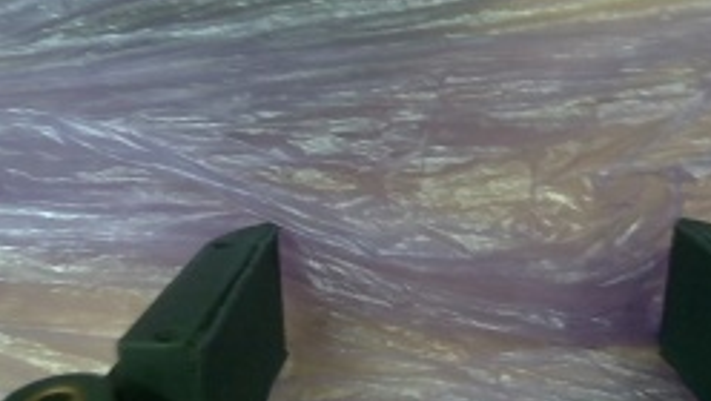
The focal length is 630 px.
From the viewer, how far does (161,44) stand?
16.6cm

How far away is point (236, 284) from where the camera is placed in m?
0.079

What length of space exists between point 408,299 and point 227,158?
0.174ft

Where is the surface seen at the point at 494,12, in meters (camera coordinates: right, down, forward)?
(0.035, -0.047, 0.154)

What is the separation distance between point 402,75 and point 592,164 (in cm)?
5.3

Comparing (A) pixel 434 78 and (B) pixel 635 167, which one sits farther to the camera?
(A) pixel 434 78

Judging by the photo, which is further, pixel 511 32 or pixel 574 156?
pixel 511 32

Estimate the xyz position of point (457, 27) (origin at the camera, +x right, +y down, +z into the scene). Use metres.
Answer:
(0.026, -0.043, 0.155)

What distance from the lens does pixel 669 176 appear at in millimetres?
115

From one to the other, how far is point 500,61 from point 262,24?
6.2 cm

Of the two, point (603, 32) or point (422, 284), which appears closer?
point (422, 284)

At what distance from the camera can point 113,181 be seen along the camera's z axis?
15.2cm

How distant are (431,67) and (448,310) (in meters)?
0.060

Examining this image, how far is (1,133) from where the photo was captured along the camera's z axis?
0.166 meters

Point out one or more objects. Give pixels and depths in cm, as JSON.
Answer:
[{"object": "bag", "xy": [457, 87], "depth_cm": 14.8}]

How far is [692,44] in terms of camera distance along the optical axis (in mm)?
141

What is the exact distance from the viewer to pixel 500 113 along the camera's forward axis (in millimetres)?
142

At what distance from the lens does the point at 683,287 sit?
8.9cm
